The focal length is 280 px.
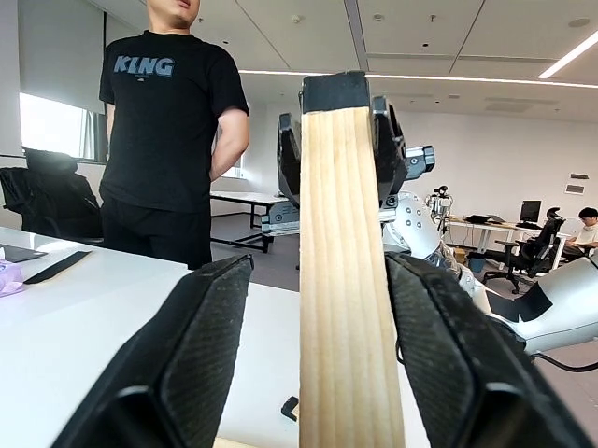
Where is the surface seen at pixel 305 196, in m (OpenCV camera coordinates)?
(-0.002, -0.019, 0.118)

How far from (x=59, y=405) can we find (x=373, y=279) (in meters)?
0.437

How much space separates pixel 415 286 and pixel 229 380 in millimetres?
56

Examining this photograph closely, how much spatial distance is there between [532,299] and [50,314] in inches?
29.96

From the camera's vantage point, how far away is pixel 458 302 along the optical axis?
0.063 m

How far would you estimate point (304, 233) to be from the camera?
111mm

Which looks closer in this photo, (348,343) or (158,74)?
(348,343)

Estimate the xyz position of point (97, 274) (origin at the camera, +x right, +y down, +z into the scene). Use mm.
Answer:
(-539, 81, 724)

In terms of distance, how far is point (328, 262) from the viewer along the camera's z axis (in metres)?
0.103

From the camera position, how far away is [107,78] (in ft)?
3.010

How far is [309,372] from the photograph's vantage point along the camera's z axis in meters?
0.088

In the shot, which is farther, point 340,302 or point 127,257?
point 127,257

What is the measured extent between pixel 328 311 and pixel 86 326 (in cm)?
58.2

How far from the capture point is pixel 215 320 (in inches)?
2.73

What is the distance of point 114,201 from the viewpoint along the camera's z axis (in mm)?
963

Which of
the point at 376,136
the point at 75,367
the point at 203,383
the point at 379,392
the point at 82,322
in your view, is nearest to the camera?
the point at 203,383

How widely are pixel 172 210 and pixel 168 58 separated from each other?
46.6cm

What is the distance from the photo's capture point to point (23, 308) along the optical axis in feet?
1.736

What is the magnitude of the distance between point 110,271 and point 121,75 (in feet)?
2.020

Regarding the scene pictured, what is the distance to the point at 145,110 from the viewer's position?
0.891 metres

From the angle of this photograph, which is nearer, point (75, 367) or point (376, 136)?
point (376, 136)

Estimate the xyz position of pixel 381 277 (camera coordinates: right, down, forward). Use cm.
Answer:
(2.5, 1.2, 9.7)

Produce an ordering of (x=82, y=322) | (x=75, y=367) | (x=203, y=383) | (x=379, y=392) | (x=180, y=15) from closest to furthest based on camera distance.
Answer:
1. (x=203, y=383)
2. (x=379, y=392)
3. (x=75, y=367)
4. (x=82, y=322)
5. (x=180, y=15)
